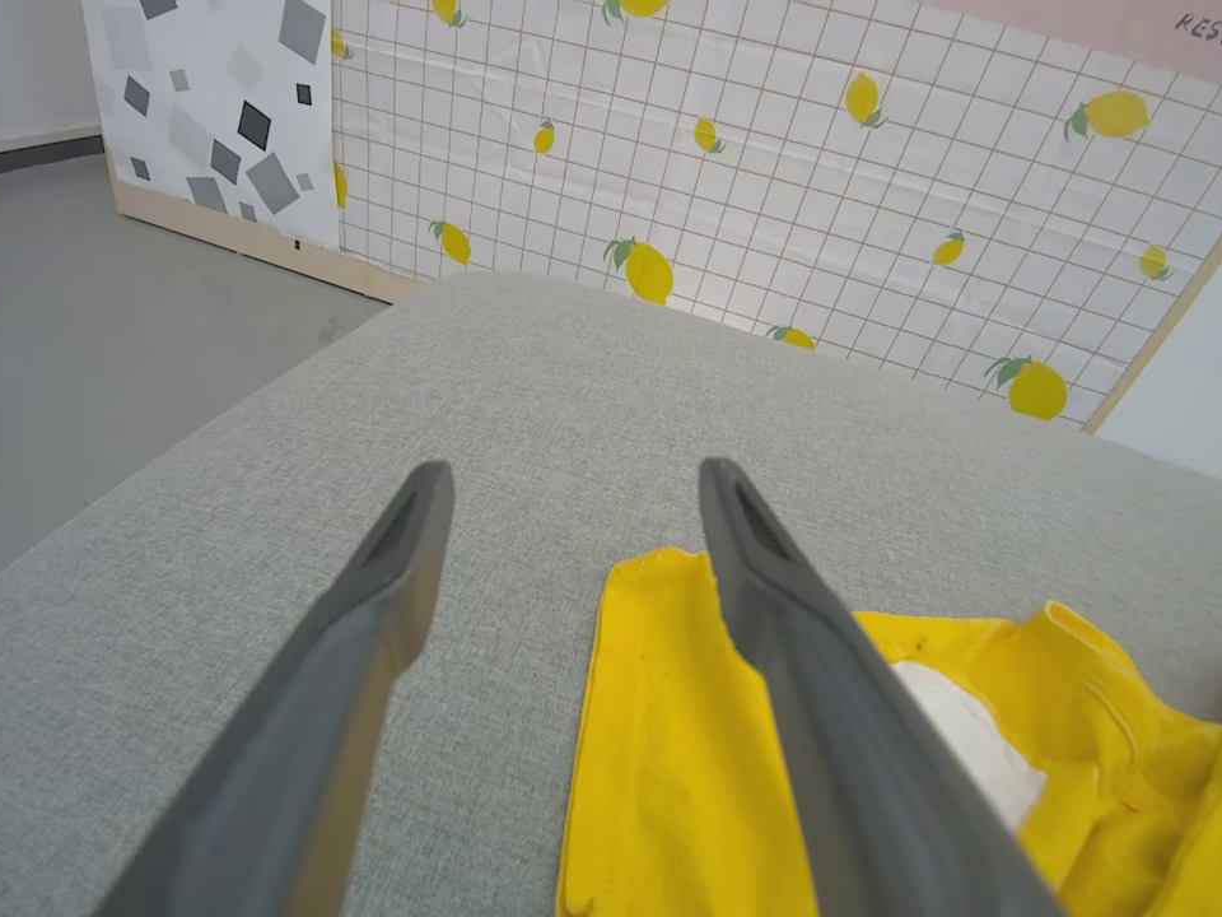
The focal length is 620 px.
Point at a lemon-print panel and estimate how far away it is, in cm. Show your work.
Pixel: (820, 191)
Opposite edges: (335, 66), (1205, 257)
Size in the image = sqrt((1205 - 335)^2 + (257 - 66)^2) = 891 px
True size: about 120.8 cm
Distance = focal length * true size / size in the image = 620 * 120.8 / 891 = 84.1 cm
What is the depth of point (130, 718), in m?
0.185
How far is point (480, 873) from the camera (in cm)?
16.4
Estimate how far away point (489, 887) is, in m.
0.162
